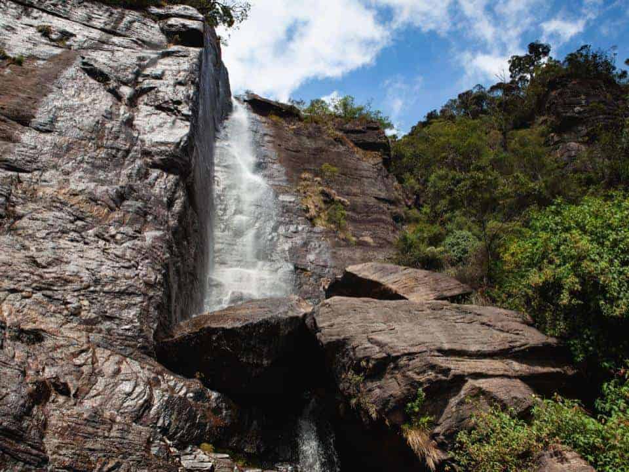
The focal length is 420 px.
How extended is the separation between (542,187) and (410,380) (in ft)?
41.4

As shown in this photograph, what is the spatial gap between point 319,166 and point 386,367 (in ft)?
62.6

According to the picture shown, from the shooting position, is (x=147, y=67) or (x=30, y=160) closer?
(x=30, y=160)

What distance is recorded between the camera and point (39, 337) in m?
8.16

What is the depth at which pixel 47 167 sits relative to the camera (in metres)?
11.2

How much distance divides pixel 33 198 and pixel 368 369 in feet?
29.5

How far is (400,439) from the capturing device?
850cm

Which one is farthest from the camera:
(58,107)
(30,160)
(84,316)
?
(58,107)

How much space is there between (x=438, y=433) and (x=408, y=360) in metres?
1.48

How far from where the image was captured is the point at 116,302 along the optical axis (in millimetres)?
9625

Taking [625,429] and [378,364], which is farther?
[378,364]

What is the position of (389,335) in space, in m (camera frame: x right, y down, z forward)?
(1.70, 2.24, 9.55)

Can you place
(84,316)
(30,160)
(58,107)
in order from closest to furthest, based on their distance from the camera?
(84,316), (30,160), (58,107)

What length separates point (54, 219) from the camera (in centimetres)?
1023

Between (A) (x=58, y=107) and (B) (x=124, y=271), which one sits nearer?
(B) (x=124, y=271)

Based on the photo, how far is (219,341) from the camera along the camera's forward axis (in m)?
9.68

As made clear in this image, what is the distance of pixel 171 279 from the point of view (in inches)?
446

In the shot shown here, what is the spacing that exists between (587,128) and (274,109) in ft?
82.4

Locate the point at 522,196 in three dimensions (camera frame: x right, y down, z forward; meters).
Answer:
(8.58, -1.61, 17.44)

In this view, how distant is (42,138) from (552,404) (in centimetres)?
1407

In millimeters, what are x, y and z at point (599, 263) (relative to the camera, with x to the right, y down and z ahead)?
(6219, 593, 9211)

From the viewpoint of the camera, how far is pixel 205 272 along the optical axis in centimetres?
1543

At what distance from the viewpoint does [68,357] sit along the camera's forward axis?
8141 mm
